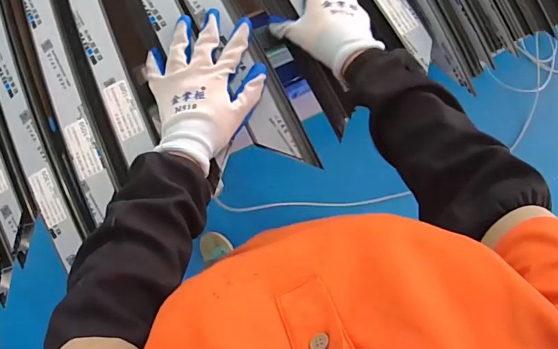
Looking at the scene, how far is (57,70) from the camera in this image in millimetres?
462

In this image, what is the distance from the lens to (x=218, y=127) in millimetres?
435

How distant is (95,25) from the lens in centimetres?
46.6

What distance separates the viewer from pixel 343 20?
0.44 metres

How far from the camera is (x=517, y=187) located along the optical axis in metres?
0.30

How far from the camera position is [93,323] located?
10.32 inches

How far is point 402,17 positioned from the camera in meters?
0.49

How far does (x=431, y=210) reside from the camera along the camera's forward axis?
0.35m

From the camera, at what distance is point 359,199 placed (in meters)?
1.53
